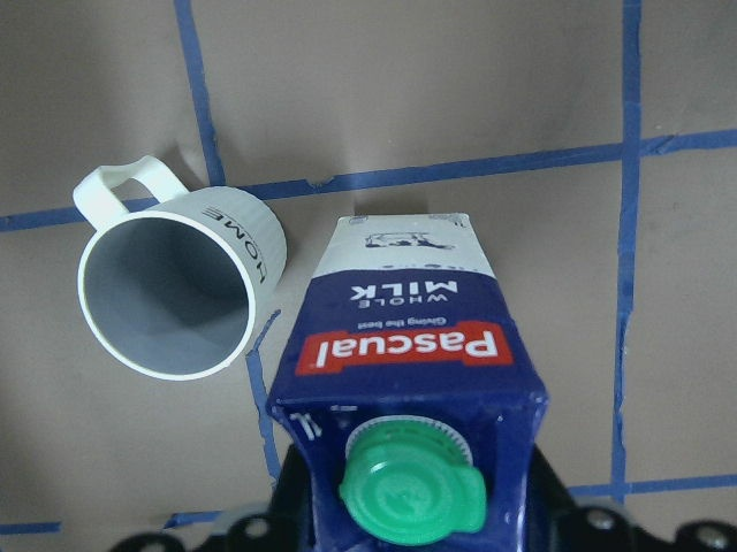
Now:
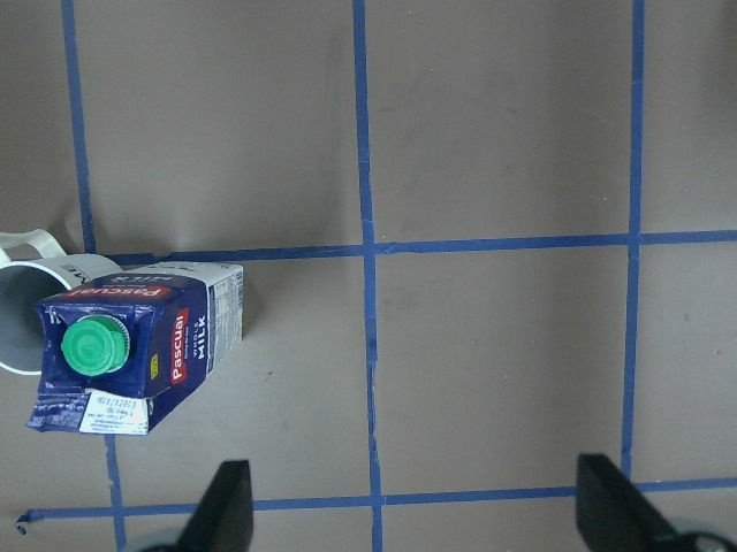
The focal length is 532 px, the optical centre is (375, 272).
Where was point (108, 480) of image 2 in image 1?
[269, 476]
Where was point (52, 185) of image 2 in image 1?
[152, 88]
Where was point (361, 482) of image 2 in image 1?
[599, 468]
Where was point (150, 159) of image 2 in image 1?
[294, 32]
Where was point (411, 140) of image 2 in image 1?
out of view
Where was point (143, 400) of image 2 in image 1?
hidden
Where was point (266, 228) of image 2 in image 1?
[474, 128]
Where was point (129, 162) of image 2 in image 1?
[263, 41]
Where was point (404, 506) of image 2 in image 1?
[656, 494]
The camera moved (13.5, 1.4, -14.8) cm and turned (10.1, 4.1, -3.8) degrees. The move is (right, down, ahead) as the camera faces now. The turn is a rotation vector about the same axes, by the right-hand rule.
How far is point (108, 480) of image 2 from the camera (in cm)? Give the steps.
In image 1: (269, 476)
Lens distortion: small
Corrected for the turn = (269, 476) rotated by (-10.1, -4.1, 3.8) degrees = (199, 588)
Shift in y = 588 - 480 = 108 px
Pixels from centre = 588 - 272 = 316 px
Depth = (focal length * move down - pixels from centre * move ahead) / shift = (532 * 1.4 - 316 * (-14.8)) / 108 = (744.8 - (-4676.8)) / 108 = 5421.6 / 108 = 50.2 cm
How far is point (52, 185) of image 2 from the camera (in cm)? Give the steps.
In image 1: (152, 88)
Lens distortion: small
Corrected for the turn = (152, 88) rotated by (-10.1, -4.1, 3.8) degrees = (127, 169)
Shift in x = 127 - 52 = 75 px
Pixels from centre = 127 - 375 = -248 px
Depth = (focal length * move right - pixels from centre * move ahead) / shift = (532 * 13.5 - (-248) * (-14.8)) / 75 = (7182 - 3670.4) / 75 = 3511.6 / 75 = 46.8 cm
